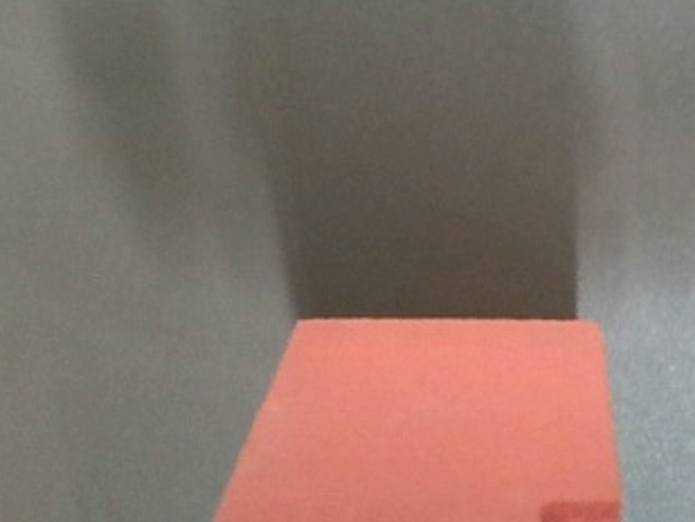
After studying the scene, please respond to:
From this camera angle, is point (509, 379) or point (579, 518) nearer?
point (579, 518)

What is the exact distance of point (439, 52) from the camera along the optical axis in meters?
0.18

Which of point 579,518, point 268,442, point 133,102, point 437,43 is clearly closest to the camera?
point 579,518

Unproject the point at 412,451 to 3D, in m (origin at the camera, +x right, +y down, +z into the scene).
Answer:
(0.010, 0.029, 0.132)

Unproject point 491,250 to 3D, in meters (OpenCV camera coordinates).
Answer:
(0.033, -0.002, 0.195)

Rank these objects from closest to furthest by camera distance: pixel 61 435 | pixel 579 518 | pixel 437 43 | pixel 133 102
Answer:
1. pixel 579 518
2. pixel 437 43
3. pixel 133 102
4. pixel 61 435

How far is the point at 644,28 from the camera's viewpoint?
6.83 inches

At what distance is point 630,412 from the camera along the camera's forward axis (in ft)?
0.65

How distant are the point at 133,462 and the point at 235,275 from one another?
6.0 cm

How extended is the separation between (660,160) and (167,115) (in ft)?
0.36

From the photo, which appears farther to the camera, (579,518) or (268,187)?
(268,187)

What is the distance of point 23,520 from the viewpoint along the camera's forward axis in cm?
24.9

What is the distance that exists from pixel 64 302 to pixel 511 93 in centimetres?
12.0

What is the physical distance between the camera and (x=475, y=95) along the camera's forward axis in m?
0.19

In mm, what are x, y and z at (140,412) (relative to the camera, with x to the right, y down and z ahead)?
(-51, 38, 230)

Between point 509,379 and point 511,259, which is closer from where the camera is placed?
point 509,379

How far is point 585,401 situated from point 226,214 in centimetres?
10.1

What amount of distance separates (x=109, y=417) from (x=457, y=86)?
0.401ft

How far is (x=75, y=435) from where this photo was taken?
23.7 centimetres

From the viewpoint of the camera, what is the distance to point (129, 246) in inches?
8.51

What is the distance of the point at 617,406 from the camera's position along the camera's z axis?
0.20 m

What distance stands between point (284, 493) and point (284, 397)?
0.080 ft

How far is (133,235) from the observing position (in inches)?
8.47
